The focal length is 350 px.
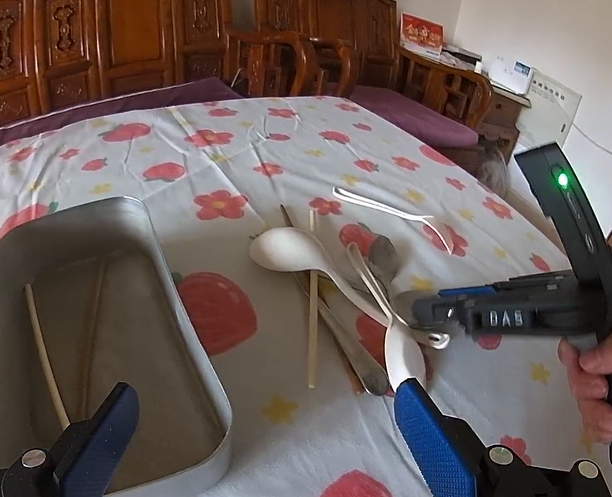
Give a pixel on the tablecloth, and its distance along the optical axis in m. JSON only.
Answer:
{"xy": [297, 472], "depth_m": 0.161}

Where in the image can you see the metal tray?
[201, 360]

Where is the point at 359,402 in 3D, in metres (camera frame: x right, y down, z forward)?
(0.035, 0.095, 0.202)

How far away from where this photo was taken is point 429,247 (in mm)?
347

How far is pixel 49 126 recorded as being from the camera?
752mm

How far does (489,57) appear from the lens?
1.520 meters

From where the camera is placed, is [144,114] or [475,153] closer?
[144,114]

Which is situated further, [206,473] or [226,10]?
[226,10]

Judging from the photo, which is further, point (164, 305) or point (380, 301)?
point (380, 301)

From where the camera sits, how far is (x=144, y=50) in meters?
0.972

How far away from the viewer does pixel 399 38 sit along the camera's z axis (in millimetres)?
1447

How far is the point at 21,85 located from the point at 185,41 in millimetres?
588

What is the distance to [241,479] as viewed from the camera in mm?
153

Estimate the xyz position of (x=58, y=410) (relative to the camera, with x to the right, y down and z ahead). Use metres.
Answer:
(-0.140, 0.089, 0.146)

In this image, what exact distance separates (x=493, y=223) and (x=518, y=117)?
1.519 metres

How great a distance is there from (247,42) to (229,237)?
91.8 cm

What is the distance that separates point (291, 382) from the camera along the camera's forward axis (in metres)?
0.206

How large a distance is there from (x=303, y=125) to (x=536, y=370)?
0.481 metres

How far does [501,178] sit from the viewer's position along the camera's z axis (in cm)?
163.3
